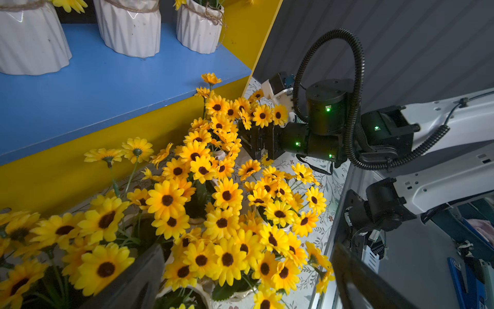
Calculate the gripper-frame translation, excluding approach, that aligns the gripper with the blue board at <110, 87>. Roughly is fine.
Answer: Correction is 19 cm left and 6 cm up.
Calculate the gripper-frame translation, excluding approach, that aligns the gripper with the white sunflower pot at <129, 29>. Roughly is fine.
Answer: Correction is 18 cm left and 13 cm up.
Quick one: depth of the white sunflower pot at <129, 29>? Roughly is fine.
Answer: Close to 27 cm.
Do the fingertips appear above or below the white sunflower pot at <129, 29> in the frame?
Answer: The fingertips appear below the white sunflower pot at <129, 29> in the frame.
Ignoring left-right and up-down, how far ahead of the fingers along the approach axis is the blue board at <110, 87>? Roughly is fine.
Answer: Roughly 20 cm.
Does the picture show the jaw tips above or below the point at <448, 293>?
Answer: In the picture, the jaw tips are above the point at <448, 293>.
